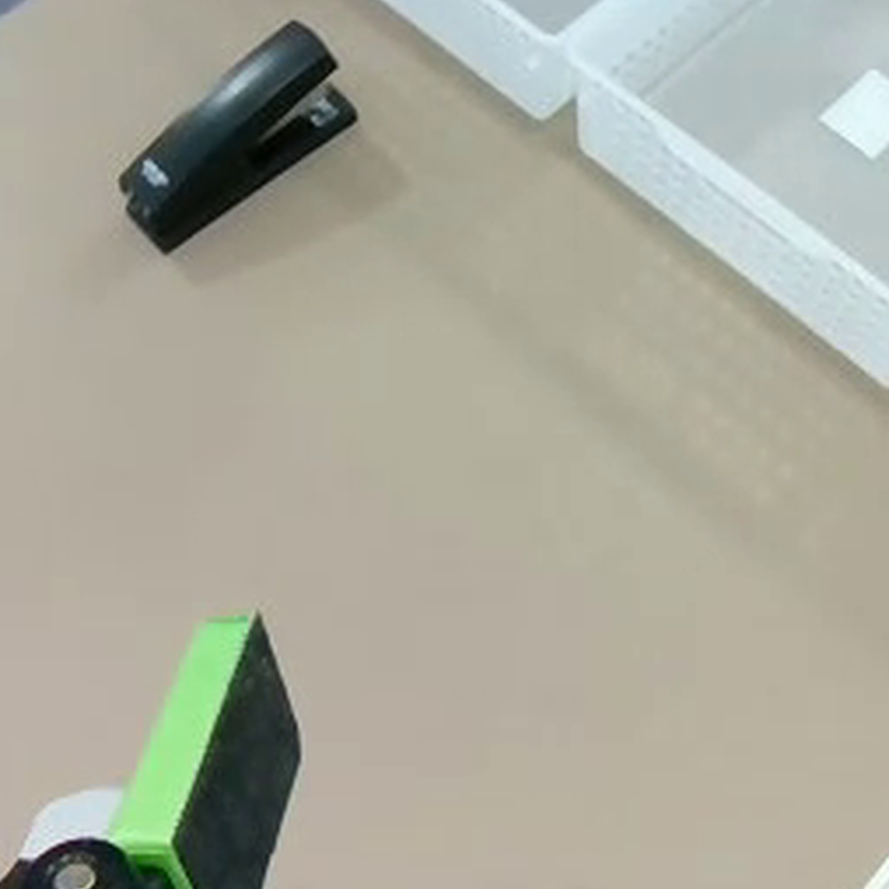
* **the stapler near 239,134 measured length (cm):** 11.6
